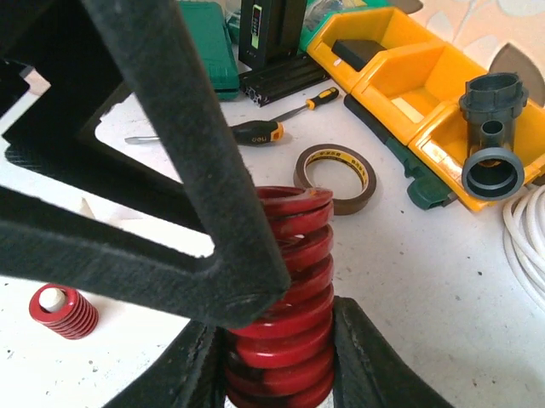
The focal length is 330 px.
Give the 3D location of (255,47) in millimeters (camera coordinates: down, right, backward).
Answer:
(-237, -23, -501)

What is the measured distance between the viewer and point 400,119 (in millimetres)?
441

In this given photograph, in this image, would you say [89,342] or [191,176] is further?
[89,342]

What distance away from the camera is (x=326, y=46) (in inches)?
20.24

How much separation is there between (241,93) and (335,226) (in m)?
0.25

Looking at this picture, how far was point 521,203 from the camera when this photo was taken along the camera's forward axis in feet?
1.28

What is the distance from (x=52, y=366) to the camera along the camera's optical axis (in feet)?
0.84

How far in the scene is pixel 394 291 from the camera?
33.6 cm

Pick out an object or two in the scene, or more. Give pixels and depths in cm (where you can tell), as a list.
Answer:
- tape roll (335, 174): 42.1 cm
- black pipe fitting (492, 127): 36.1 cm
- large red spring (294, 280)

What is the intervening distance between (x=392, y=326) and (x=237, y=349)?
0.28 metres

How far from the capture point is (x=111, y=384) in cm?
25.5

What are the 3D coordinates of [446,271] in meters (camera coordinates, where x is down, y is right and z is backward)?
(0.075, 0.193, -0.358)

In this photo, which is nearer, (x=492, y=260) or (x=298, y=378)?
(x=298, y=378)

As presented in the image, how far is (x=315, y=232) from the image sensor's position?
0.09 metres

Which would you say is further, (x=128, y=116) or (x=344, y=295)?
(x=128, y=116)

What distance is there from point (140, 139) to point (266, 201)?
37.4 cm

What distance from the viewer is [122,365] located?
26.5 centimetres

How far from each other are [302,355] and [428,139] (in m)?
0.41
